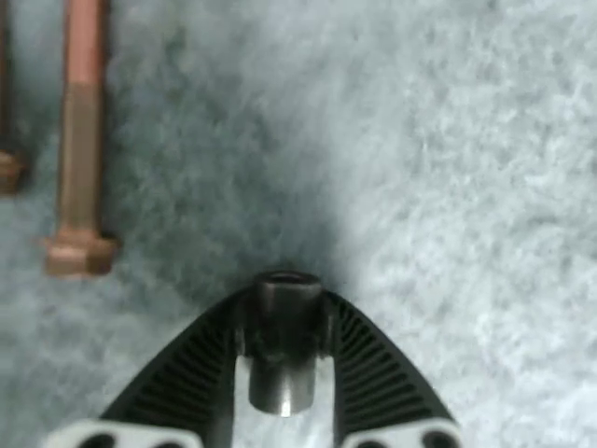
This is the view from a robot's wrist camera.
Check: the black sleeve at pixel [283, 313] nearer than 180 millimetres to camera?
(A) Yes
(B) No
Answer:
A
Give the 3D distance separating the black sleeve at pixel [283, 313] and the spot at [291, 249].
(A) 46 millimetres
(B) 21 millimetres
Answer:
B
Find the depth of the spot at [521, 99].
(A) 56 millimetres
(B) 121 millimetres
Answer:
B
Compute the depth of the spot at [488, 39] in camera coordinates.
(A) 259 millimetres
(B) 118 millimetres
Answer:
B
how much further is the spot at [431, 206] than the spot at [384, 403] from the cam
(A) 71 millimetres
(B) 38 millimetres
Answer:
B
